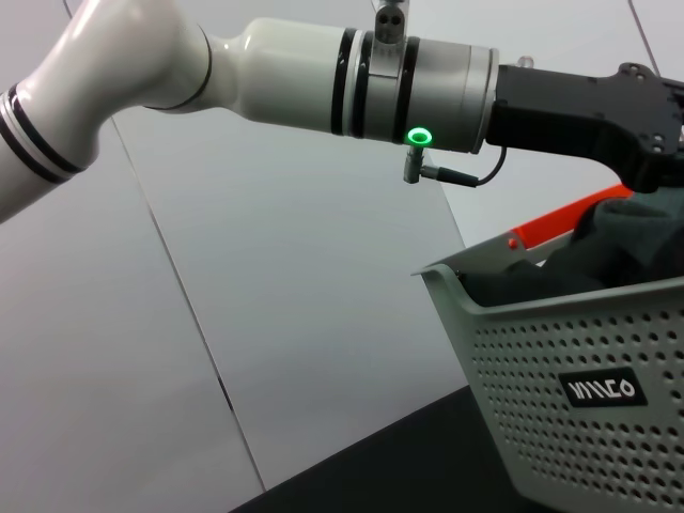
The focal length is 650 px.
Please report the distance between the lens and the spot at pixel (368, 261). Estimated at 86.0 centimeters.
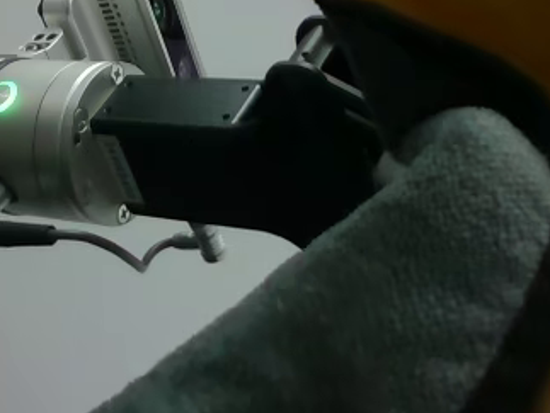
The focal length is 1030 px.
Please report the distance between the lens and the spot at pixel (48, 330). Estimated at 68.3 centimeters.
